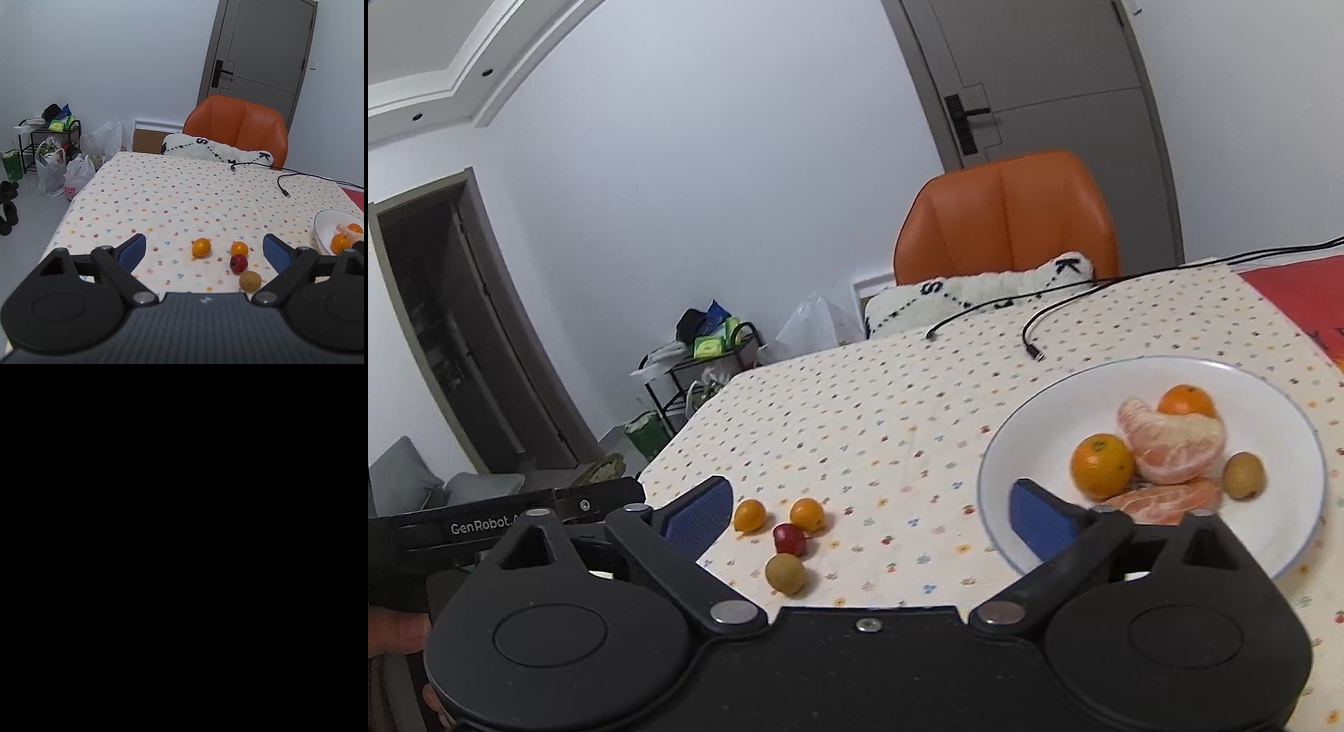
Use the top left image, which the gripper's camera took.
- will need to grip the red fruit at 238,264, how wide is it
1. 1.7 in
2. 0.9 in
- 2.
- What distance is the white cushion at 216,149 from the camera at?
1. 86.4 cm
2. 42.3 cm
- 1.
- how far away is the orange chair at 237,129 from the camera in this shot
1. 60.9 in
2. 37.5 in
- 2.
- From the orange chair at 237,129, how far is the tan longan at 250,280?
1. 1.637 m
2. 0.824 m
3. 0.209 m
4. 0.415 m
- 2.
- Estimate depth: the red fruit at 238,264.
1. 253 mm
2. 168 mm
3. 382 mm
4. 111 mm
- 1.
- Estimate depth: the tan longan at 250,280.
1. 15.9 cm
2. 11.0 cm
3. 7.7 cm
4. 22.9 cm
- 4.
